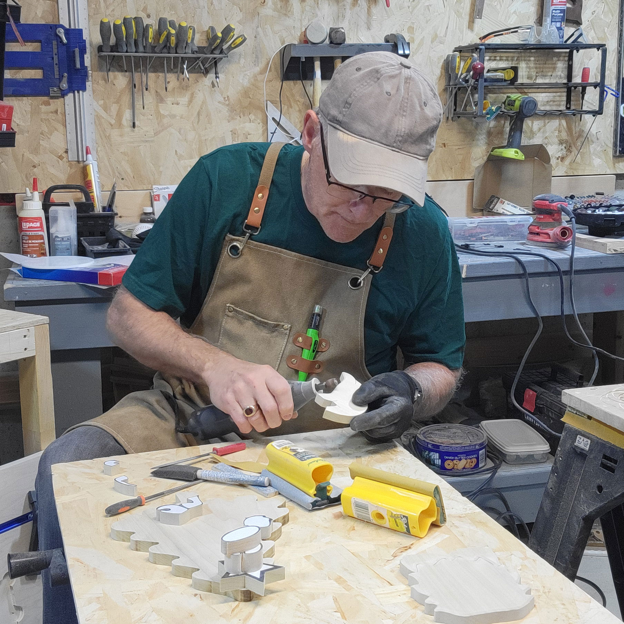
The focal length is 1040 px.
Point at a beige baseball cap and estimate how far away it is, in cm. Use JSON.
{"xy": [380, 123], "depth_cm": 165.5}
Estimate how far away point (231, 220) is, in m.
1.869
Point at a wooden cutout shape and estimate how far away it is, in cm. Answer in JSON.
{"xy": [205, 543], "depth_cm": 134.2}
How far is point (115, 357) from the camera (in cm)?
292.8
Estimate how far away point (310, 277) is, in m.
1.864
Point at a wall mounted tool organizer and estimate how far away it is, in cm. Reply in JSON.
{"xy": [528, 87], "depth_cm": 311.2}
